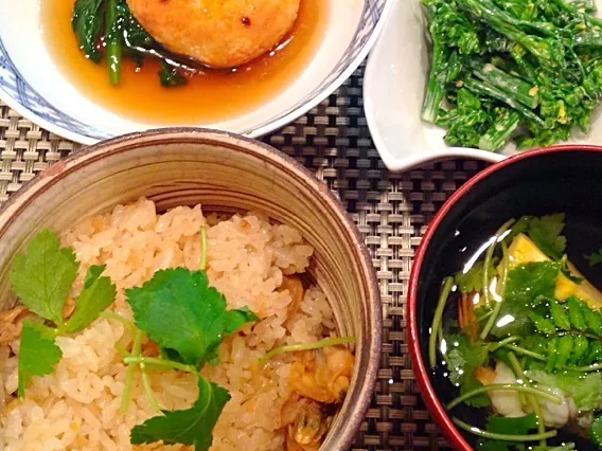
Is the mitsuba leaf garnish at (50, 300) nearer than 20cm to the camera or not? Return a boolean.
false
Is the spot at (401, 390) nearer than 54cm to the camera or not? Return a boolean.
true
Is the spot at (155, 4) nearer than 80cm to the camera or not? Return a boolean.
true
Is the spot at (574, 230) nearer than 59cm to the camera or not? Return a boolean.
true
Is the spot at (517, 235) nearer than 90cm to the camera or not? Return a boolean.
true
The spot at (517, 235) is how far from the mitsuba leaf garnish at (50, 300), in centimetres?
~15.7cm
